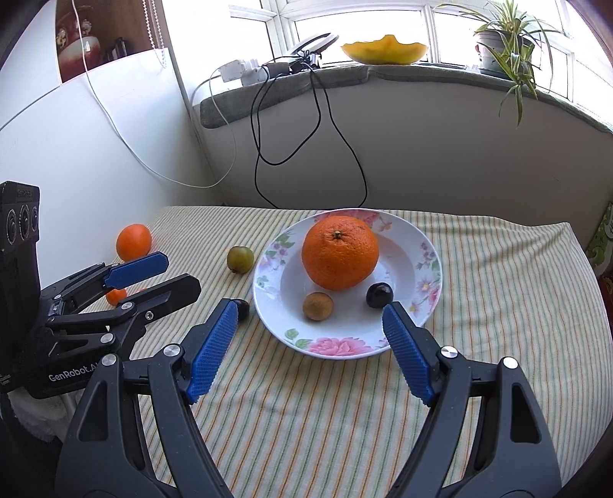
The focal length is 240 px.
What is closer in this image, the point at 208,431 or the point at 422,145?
the point at 208,431

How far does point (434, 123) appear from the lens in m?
0.355

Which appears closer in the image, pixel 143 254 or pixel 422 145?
pixel 143 254

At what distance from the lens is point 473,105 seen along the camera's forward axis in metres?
0.296

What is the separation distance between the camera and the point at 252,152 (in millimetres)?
529

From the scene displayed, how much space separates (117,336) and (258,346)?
0.145m

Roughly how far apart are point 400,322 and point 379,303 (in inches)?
4.21

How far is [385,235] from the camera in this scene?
0.250m

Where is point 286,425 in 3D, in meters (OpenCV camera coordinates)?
(-0.017, 0.141, 0.141)

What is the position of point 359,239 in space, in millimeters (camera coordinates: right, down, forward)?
(44, -2, 198)

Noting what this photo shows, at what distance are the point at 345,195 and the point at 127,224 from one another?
50.1cm

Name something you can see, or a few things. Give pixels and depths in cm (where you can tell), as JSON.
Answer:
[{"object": "dark plum", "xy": [379, 295], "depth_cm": 19.2}, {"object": "power strip", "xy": [245, 71], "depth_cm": 41.9}, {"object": "floral white plate", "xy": [399, 261], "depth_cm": 22.9}, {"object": "small brown fruit", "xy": [317, 307], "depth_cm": 19.6}, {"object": "potted plant", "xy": [498, 38]}, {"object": "yellow bowl", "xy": [383, 50], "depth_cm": 30.5}]

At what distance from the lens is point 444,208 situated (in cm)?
46.5

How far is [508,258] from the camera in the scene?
0.204 metres

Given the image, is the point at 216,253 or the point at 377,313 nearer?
the point at 377,313

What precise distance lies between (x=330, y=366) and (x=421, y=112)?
42.8 centimetres

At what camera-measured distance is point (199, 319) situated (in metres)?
0.236

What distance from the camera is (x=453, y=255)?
0.755 feet
